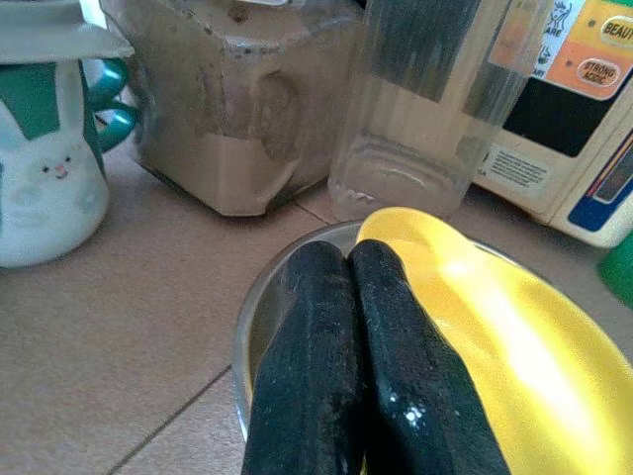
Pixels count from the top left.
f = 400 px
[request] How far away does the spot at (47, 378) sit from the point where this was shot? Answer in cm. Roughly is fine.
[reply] Around 16 centimetres
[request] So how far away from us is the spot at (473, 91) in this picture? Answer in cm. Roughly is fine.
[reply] Around 22 centimetres
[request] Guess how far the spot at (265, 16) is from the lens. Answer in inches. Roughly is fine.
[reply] Around 7 inches
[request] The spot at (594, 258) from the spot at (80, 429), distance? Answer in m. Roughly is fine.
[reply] Around 0.30 metres
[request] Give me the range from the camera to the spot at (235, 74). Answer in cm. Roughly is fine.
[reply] Around 17 centimetres
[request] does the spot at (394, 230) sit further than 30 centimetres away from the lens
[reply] Nope
